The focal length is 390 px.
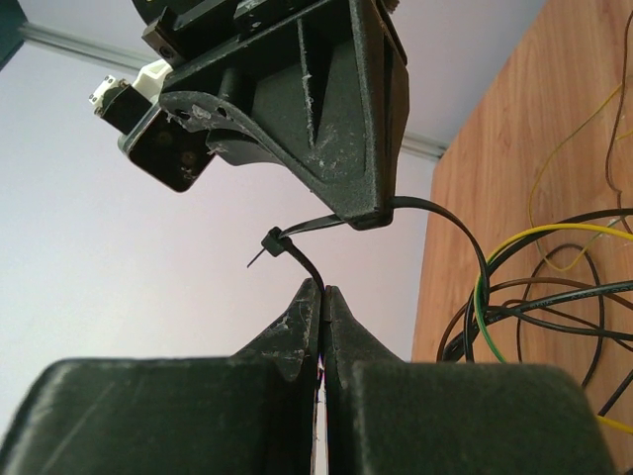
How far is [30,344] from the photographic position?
59.9 cm

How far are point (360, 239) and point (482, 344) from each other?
36.3 cm

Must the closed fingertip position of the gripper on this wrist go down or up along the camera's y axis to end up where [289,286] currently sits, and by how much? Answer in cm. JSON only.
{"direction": "down", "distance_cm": 6.3}

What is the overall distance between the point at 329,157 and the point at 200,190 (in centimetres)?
68.4

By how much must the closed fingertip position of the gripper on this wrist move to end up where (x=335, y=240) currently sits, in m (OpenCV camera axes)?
(0.026, -0.019, 0.596)

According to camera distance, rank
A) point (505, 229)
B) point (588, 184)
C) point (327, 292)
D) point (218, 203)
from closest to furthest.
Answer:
point (327, 292) → point (588, 184) → point (505, 229) → point (218, 203)

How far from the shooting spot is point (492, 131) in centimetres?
57.0

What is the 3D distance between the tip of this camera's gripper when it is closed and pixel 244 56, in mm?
96

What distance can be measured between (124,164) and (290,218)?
351 mm

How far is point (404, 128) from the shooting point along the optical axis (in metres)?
0.143

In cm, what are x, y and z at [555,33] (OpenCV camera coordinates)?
(27.9, -24.9, 45.7)

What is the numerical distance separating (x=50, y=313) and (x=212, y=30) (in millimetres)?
642

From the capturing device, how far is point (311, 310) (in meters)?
0.109

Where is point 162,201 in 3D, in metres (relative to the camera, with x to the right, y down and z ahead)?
(-0.307, -0.076, 0.739)

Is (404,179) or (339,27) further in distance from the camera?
(404,179)

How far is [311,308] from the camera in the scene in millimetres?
111

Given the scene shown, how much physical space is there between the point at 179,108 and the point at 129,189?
650 mm

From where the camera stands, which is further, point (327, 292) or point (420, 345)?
point (420, 345)

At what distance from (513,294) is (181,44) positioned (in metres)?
0.370

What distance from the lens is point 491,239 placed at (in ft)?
1.564

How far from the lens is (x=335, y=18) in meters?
0.136

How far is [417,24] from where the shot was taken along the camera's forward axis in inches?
25.14

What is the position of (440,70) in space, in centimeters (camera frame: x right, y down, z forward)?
(21.5, -31.1, 70.0)

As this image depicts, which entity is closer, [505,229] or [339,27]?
[339,27]

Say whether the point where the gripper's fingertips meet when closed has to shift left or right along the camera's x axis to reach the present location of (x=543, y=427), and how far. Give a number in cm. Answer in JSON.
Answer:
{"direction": "right", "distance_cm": 1.8}

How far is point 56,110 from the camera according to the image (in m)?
0.805

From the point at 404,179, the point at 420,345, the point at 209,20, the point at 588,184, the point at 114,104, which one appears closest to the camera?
the point at 209,20
